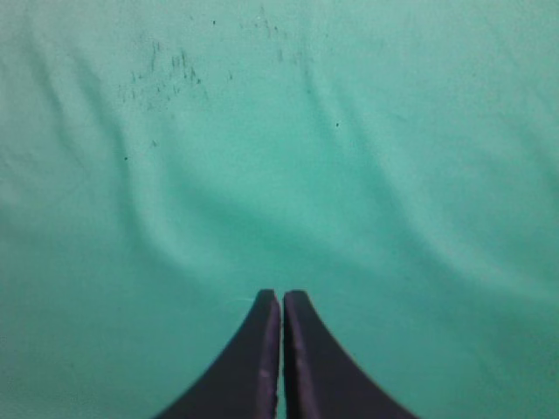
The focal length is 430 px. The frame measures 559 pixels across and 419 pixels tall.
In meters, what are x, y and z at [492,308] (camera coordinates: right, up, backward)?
(0.113, -0.062, -0.233)

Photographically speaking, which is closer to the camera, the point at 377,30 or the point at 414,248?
the point at 414,248

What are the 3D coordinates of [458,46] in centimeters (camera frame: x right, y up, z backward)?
(11.0, 9.2, -26.8)

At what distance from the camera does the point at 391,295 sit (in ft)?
0.789

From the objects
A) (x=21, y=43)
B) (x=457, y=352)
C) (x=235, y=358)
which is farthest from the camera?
(x=21, y=43)

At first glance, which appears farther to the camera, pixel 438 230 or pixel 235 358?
pixel 438 230

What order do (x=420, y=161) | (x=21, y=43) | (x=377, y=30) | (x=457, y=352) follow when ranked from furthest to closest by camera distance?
(x=21, y=43), (x=377, y=30), (x=420, y=161), (x=457, y=352)

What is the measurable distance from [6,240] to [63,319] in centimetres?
6.6

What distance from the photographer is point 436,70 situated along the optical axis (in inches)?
10.50

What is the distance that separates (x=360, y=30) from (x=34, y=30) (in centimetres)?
23.0

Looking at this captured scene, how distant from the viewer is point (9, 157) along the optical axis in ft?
0.953

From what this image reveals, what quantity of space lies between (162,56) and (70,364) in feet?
0.663

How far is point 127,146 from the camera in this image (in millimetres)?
281

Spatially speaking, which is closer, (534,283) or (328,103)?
(534,283)

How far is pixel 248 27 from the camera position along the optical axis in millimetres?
289

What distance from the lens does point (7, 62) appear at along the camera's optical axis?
0.307 meters

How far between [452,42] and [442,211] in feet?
0.354

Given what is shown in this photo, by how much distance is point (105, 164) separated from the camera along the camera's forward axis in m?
0.280

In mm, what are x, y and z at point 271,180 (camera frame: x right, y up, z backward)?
(-6, 9, -264)

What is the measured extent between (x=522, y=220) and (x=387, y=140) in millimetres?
87

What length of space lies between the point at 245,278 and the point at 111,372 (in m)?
0.094

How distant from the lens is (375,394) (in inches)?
2.76

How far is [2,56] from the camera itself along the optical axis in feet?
1.014
